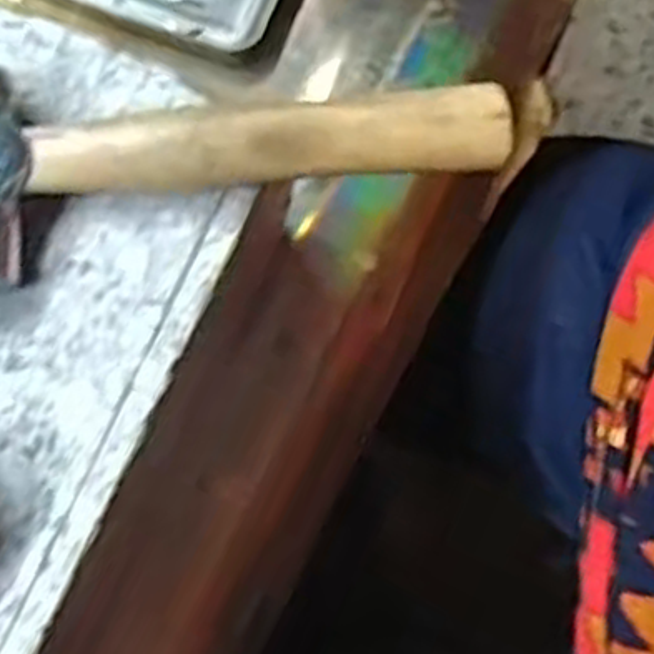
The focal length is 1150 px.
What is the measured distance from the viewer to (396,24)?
0.415 metres

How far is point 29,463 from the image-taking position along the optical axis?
30.3 centimetres

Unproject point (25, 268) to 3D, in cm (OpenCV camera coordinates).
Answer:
(-8.1, -1.6, 31.4)

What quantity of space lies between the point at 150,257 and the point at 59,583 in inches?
3.41

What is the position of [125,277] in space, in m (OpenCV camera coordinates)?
(-0.055, -0.014, 0.316)

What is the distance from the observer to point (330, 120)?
12.18 inches

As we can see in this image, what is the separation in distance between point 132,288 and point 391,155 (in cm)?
7.9

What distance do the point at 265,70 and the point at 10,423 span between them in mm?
172

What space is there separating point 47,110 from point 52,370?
75 mm

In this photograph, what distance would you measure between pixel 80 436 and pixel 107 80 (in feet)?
0.332

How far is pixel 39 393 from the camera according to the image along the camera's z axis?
0.307 meters

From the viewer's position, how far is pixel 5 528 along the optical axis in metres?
0.300

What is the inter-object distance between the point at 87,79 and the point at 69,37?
15 mm

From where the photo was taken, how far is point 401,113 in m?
0.309

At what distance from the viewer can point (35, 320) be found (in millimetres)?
312

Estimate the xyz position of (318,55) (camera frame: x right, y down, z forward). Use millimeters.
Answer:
(-3, -99, 414)

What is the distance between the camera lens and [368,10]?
1.364 feet

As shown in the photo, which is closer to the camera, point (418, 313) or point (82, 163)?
point (82, 163)

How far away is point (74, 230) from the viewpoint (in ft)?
1.045

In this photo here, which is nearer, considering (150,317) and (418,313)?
(150,317)
